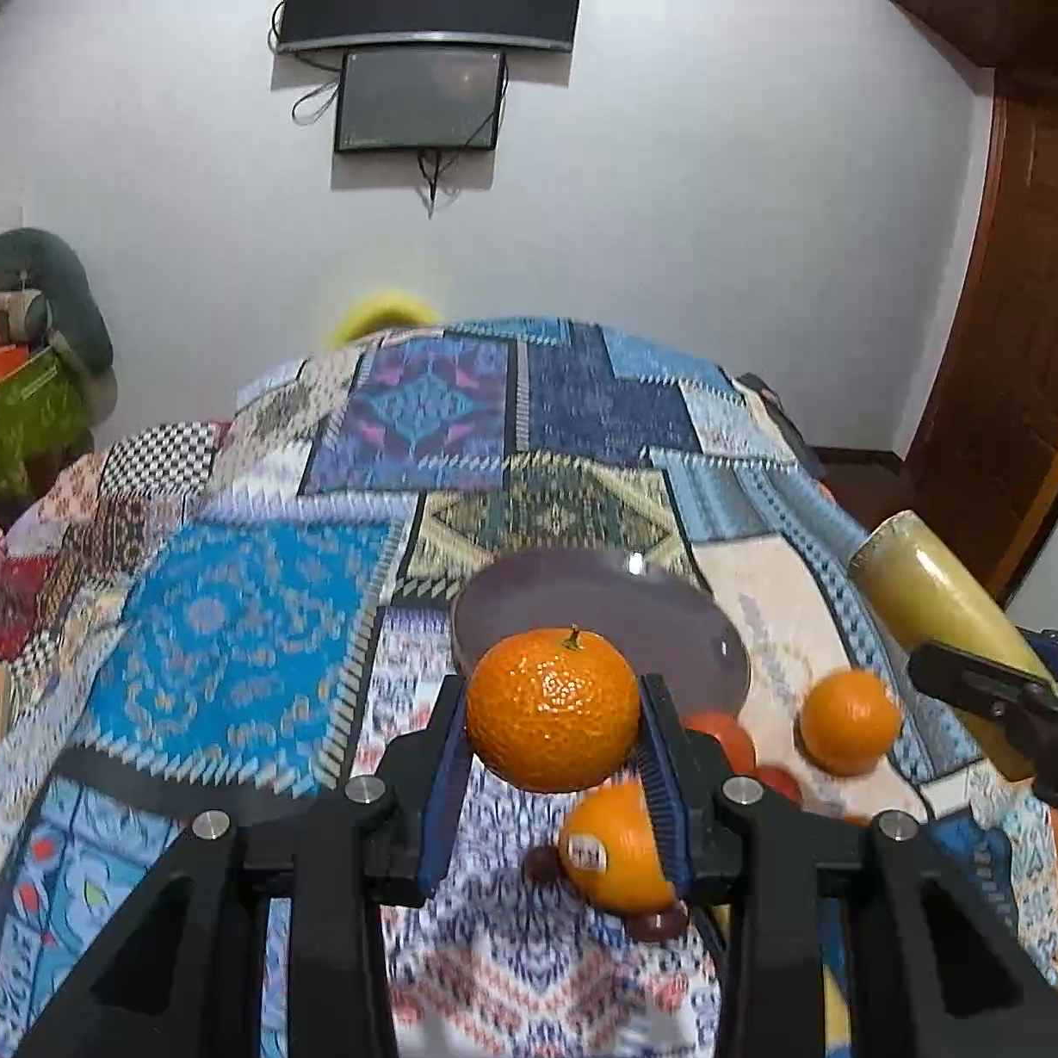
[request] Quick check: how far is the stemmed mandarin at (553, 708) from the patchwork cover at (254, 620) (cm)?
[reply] 30.1 centimeters
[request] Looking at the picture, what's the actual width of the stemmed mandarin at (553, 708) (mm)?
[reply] Around 35 millimeters across.
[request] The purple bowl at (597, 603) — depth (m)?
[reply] Estimated at 0.372 meters.
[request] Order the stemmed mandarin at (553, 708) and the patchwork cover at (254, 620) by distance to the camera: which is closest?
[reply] It's the stemmed mandarin.
